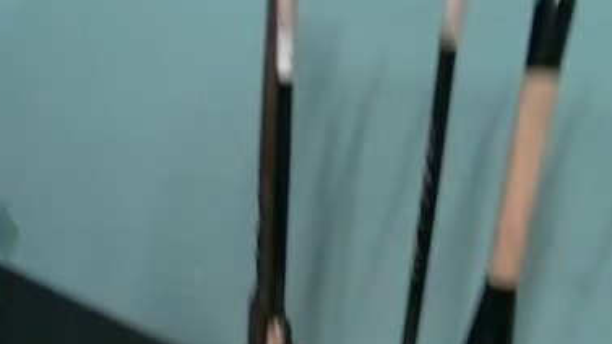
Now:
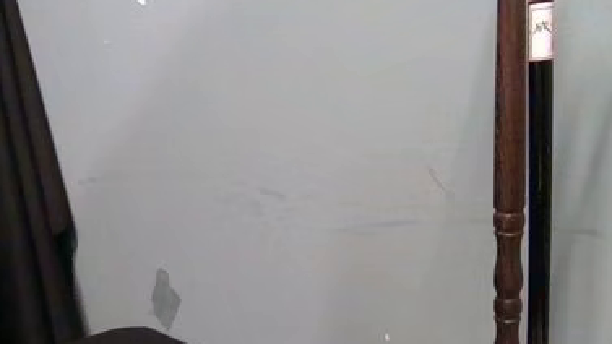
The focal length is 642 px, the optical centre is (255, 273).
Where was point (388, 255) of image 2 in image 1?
[201, 208]
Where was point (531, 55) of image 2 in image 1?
[280, 79]
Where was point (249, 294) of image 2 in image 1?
[82, 232]
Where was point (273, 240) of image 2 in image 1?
[105, 185]
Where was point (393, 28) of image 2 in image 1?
[213, 13]
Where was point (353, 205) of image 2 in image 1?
[174, 161]
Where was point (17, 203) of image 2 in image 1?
out of view
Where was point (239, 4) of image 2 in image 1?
out of view
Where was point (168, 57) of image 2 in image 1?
out of view
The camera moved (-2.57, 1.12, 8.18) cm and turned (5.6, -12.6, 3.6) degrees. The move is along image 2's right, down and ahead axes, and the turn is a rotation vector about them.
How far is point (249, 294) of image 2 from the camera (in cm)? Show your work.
Same point in image 1: (82, 232)
Lens distortion: small
Corrected for the turn = (82, 232) rotated by (-5.6, 12.6, -3.6) degrees = (227, 302)
Shift in x = 227 - 249 = -22 px
Pixels from centre = 227 - 255 = -28 px
Depth = (focal length * move right - pixels from centre * move ahead) / shift = (642 * (-2.57) - (-28) * 8.18) / (-22) = (-1649.94 - (-229.04)) / (-22) = -1420.9 / (-22) = 64.6 cm
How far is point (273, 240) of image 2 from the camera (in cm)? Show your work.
Same point in image 1: (105, 185)
Lens distortion: small
Corrected for the turn = (105, 185) rotated by (-5.6, 12.6, -3.6) degrees = (246, 255)
Shift in x = 246 - 273 = -27 px
Pixels from centre = 246 - 255 = -9 px
Depth = (focal length * move right - pixels from centre * move ahead) / shift = (642 * (-2.57) - (-9) * 8.18) / (-27) = (-1649.94 - (-73.62)) / (-27) = -1576.32 / (-27) = 58.4 cm
